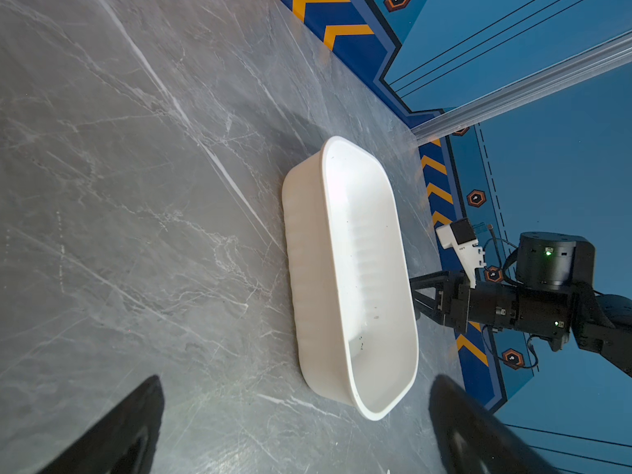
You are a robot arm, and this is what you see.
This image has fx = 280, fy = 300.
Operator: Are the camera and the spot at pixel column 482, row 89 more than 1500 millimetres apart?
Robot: no
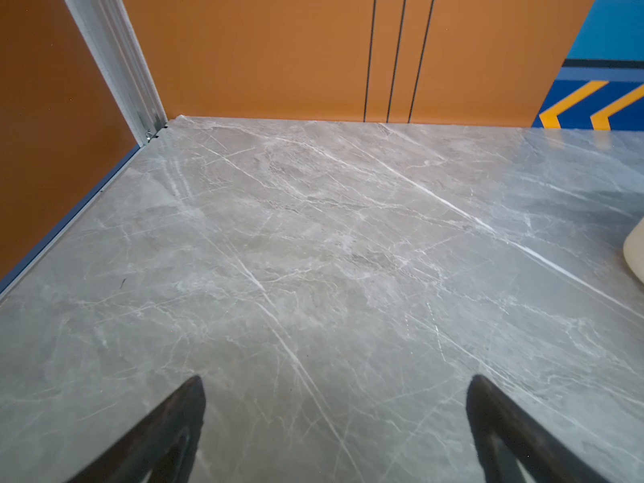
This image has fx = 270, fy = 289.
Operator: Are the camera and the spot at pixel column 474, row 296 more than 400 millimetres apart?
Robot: no
